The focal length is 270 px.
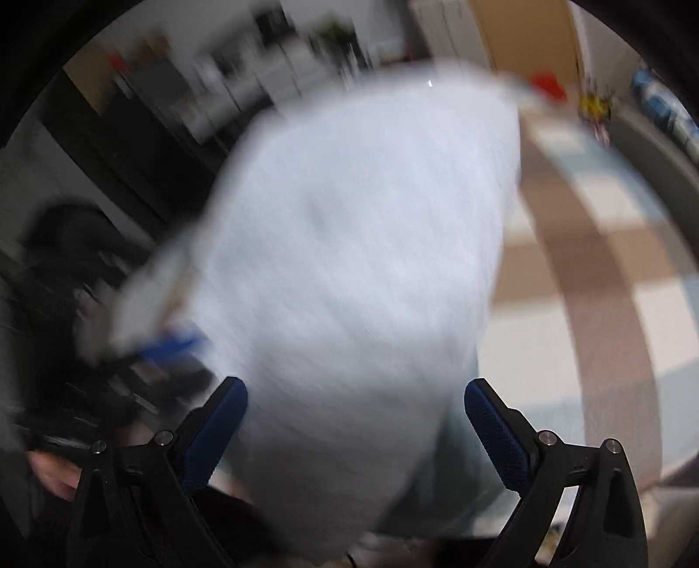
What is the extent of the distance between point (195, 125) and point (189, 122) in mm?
49

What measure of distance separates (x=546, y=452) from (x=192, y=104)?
183.6 cm

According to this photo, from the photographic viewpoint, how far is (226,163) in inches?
62.31

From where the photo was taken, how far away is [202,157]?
4.588 ft

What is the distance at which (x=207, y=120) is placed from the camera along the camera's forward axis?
116.4 cm

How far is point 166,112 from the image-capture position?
3.560 feet

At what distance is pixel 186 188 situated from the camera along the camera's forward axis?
1601mm

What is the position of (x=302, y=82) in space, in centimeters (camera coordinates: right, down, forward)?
(-26.1, -111.1, 102.7)

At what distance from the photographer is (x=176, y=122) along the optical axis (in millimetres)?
1173

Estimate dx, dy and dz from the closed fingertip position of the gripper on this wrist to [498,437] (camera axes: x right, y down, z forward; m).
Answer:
(0.049, 0.011, -0.055)

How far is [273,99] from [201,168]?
0.713 metres

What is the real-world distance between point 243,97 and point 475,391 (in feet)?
5.370

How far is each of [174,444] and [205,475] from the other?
15 mm

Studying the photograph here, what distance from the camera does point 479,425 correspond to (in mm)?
90

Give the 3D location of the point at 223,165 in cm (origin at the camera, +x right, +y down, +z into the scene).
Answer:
(-92.0, -94.4, 156.6)

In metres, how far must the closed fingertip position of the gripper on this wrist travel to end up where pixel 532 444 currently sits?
0.088

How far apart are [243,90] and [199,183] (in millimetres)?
804

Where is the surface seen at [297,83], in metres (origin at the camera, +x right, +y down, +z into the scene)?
(-0.289, -1.111, 1.030)

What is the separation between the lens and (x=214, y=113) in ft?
3.716

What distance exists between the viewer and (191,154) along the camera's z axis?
1330 millimetres
